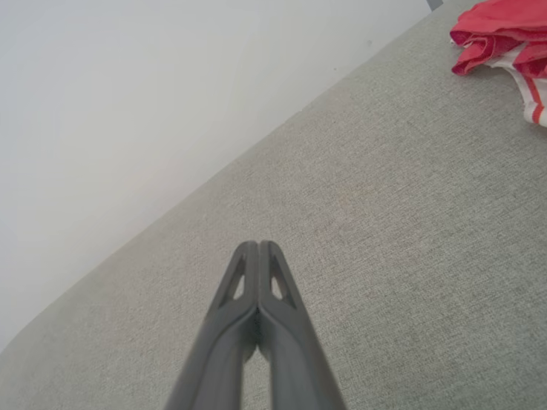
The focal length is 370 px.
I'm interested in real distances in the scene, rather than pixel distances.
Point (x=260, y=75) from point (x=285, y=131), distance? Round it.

Approximately 23 centimetres.

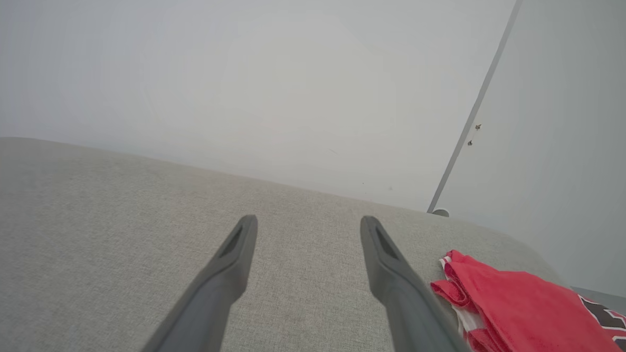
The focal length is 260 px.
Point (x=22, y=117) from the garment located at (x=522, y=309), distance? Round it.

Approximately 111 centimetres.

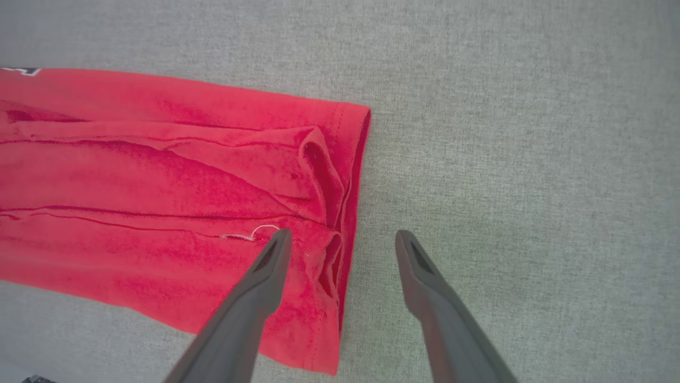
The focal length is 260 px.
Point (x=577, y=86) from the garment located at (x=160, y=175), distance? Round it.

Approximately 24 centimetres.

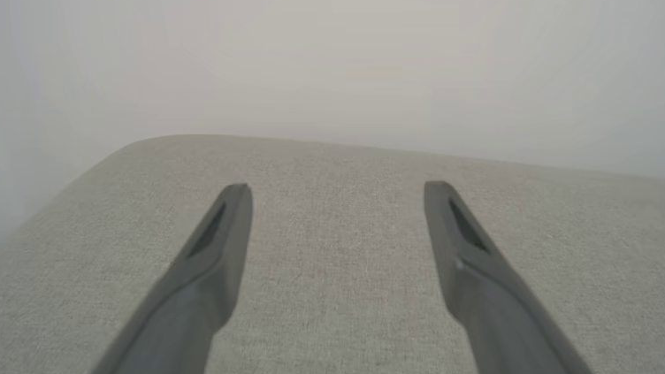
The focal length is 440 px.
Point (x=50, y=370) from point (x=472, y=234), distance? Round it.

Approximately 27 centimetres.

